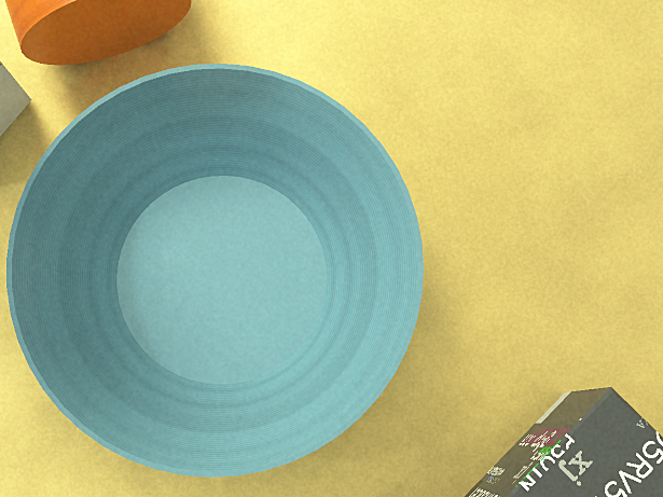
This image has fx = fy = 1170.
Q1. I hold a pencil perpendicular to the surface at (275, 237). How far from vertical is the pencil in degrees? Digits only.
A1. 0

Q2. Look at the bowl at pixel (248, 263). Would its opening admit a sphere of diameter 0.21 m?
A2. no

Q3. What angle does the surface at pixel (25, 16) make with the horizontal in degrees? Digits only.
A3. 52

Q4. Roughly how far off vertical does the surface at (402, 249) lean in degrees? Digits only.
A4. 39

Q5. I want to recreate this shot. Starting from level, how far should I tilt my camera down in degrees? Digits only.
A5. 81

